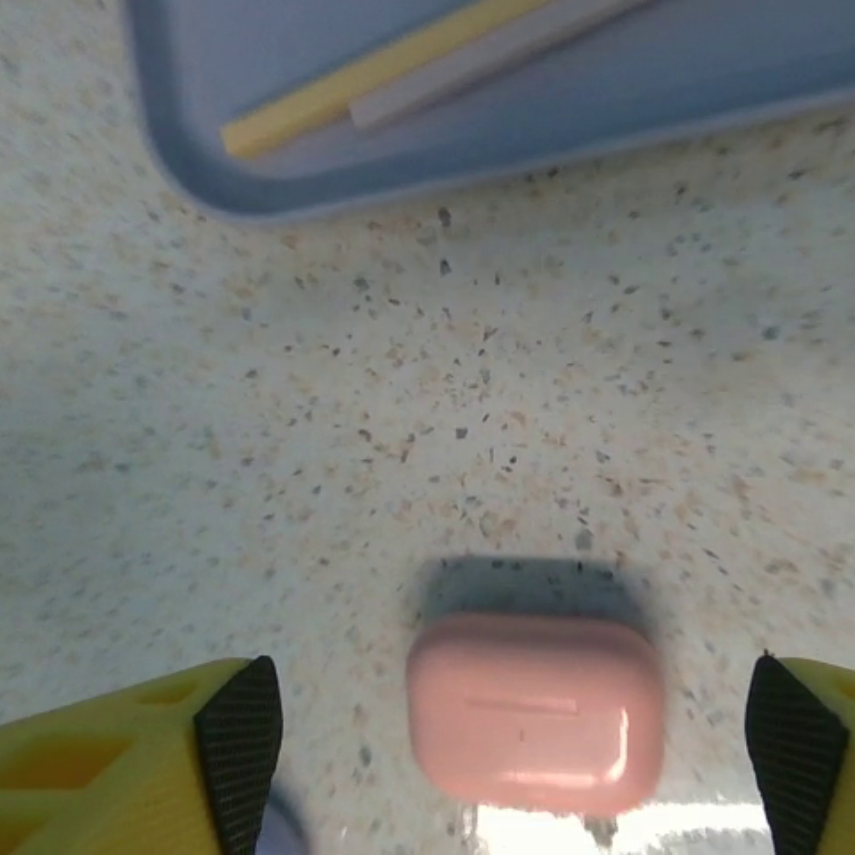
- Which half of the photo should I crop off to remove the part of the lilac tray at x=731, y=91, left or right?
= right
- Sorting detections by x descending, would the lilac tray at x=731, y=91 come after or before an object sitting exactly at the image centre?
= before
